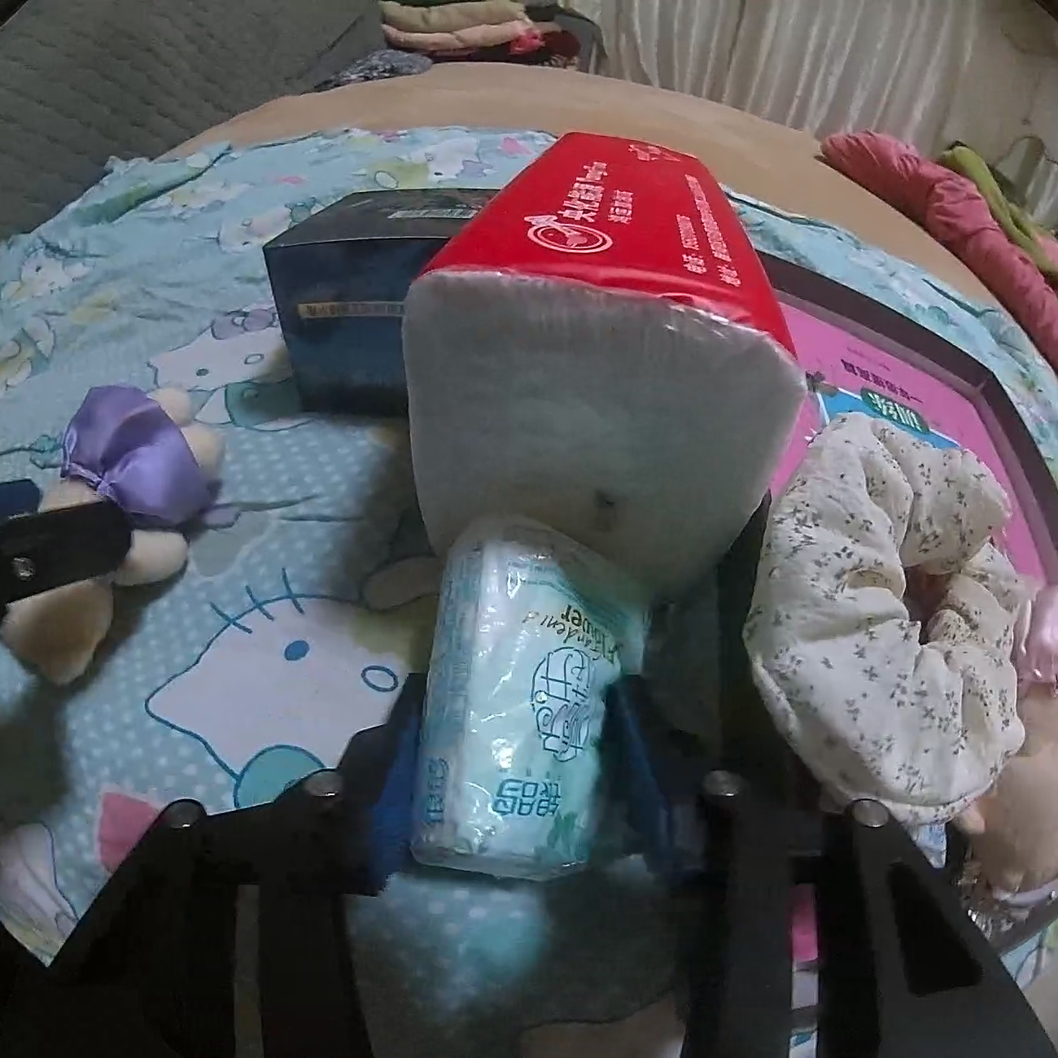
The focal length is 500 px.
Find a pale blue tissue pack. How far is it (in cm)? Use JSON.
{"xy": [523, 717], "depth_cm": 9.4}
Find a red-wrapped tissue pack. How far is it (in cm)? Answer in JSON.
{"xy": [605, 343], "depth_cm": 7.7}
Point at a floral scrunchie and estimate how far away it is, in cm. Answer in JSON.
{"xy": [889, 618], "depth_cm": 8.1}
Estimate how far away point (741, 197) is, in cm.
36.5
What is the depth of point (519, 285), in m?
0.07
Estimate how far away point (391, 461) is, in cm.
16.1
